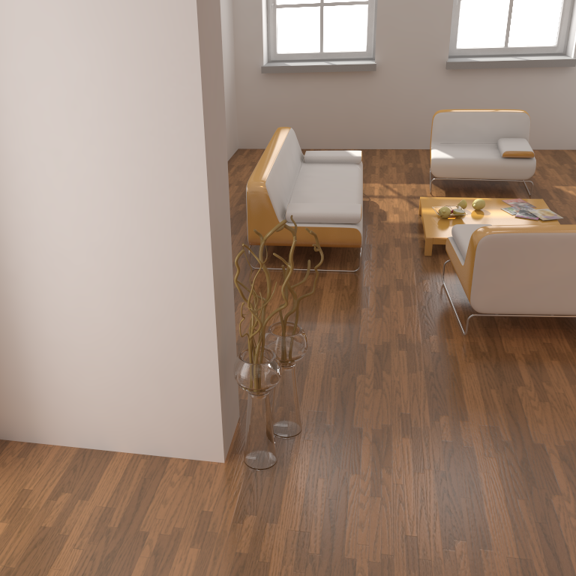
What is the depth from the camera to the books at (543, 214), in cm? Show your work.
Edge pixels: (528, 210), (562, 217)
Actual size parallel to the image plane ≈ 27.8 cm
Size in pixels = √((562 - 528)² + (217 - 210)²) = 35 px
Focal length ≈ 670 px
Distance from the camera = focal length × actual size / size in pixels = 670 × 27.8 / 35 = 532.2 cm
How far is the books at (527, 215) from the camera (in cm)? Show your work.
Edge pixels: (515, 215), (539, 218)
Actual size parallel to the image plane ≈ 19.0 cm
Size in pixels = √((539 - 515)² + (218 - 215)²) = 24 px
Distance from the camera = focal length × actual size / size in pixels = 670 × 19.0 / 24 = 530.4 cm
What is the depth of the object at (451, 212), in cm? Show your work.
Edge pixels: (434, 210), (465, 210)
Actual size parallel to the image plane ≈ 25.4 cm
Size in pixels = 465 - 434 = 31 px
Distance from the camera = focal length × actual size / size in pixels = 670 × 25.4 / 31 = 549.0 cm
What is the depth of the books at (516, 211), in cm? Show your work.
Edge pixels: (501, 210), (527, 211)
Actual size parallel to the image plane ≈ 20.7 cm
Size in pixels = √((527 - 501)² + (211 - 210)²) = 26 px
Distance from the camera = focal length × actual size / size in pixels = 670 × 20.7 / 26 = 533.4 cm
